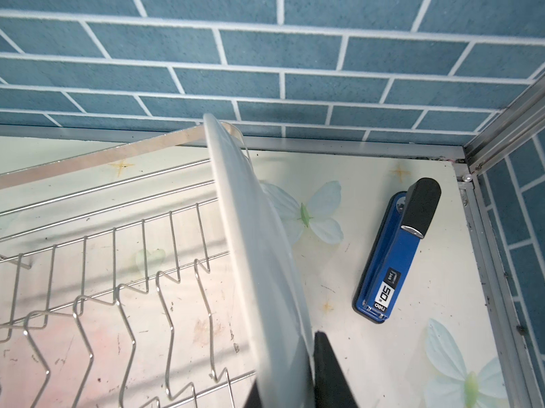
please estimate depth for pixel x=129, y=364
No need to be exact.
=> 9 in.
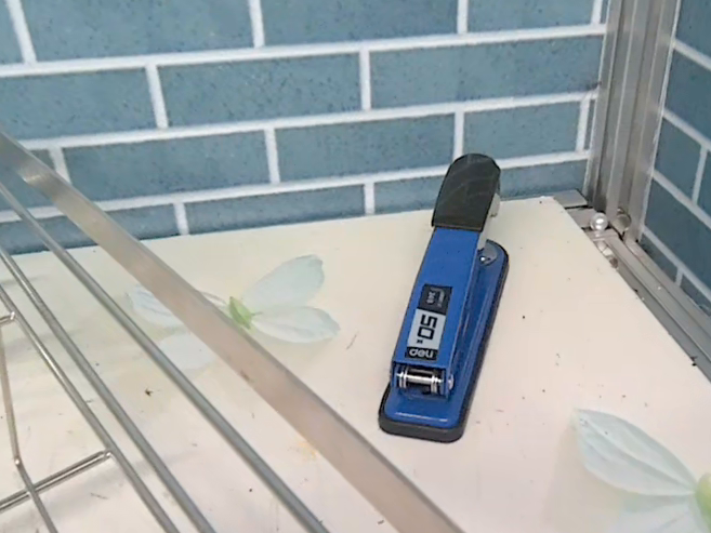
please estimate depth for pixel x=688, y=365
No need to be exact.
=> 13 in.
